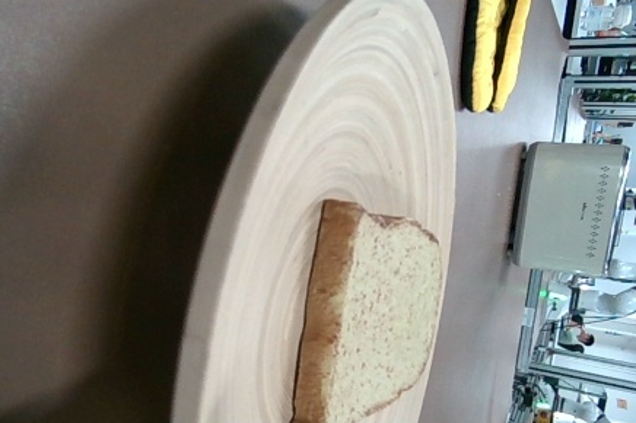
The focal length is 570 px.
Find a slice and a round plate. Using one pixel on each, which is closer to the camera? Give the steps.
Slice: at (375, 282), depth ~ 29.1 cm
Round plate: at (352, 120), depth ~ 25.5 cm
Depths: 25.5 < 29.1
Closer to the camera: round plate
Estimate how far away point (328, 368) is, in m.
0.266
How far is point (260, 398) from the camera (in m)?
0.237
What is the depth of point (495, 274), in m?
0.995
